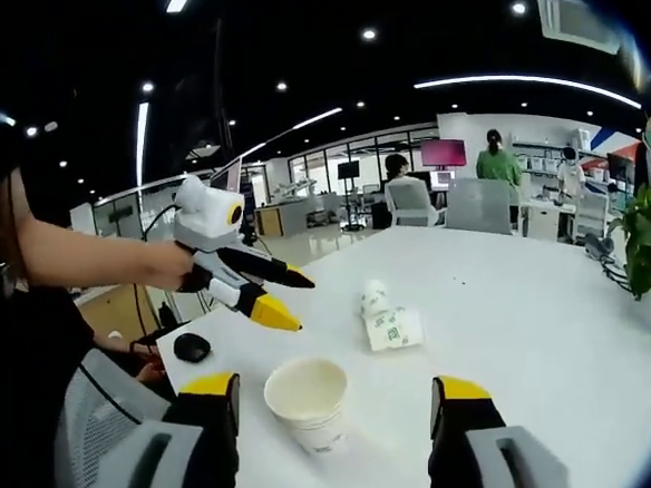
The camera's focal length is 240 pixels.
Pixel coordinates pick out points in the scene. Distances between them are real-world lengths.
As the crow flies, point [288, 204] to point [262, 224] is 0.82 m.
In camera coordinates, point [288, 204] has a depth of 5.02 m.
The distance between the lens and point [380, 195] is 4.78 m.
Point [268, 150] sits 5.66 m from the camera.
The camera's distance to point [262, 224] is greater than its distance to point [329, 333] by 4.92 m.
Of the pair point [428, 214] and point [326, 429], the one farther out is point [428, 214].
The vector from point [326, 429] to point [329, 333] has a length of 0.27 m.
